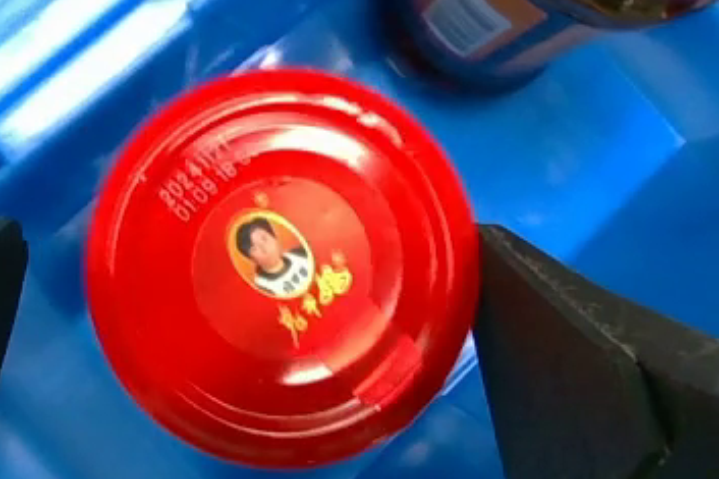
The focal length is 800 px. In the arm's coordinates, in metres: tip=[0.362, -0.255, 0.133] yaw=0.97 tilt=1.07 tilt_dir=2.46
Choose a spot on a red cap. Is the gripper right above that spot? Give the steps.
Red cap: at (286, 235)
Where the gripper would land: (239, 240)
Gap right in the picture ~ 0.004 m
Gap up in the picture ~ -0.001 m
Picture right, in the arm's axes = (cos(yaw), sin(yaw)) = (cos(0.97), sin(0.97)) = (0.565, 0.825)
Picture up, in the arm's axes = (-sin(yaw), cos(yaw)) = (-0.825, 0.565)
Move = gap right * picture right + gap up * picture up = 0.004 * (0.565, 0.825) + (-0.001) * (-0.825, 0.565) = (0.003, 0.003) m
Goal = tip + move = (0.362, -0.255) + (0.003, 0.003) = (0.365, -0.252) m
Length of the move = sqrt(0.003**2 + 0.003**2) = 0.004 m
Lined up (within 0.02 m)? 0.004 < 0.02, so yes
